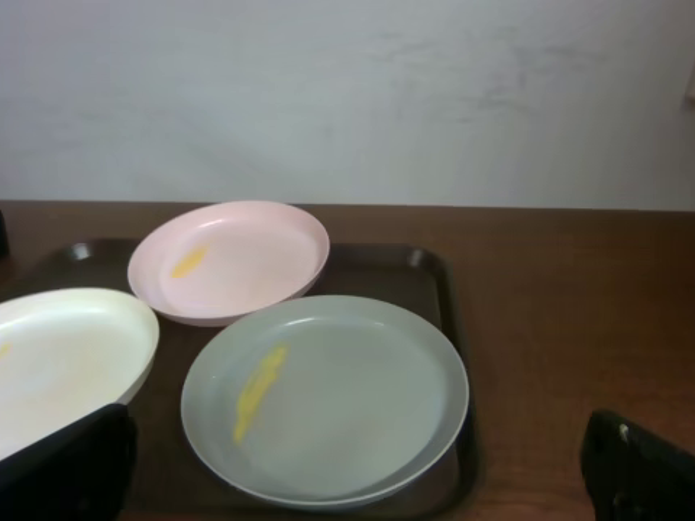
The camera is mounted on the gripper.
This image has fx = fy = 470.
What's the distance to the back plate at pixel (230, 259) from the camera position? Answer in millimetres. approximately 477 mm
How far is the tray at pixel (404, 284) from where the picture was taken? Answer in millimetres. approximately 453 mm
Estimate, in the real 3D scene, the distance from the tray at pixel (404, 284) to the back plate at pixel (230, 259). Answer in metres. approximately 0.18 m
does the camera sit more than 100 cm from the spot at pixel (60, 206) no
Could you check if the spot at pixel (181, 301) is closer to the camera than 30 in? yes
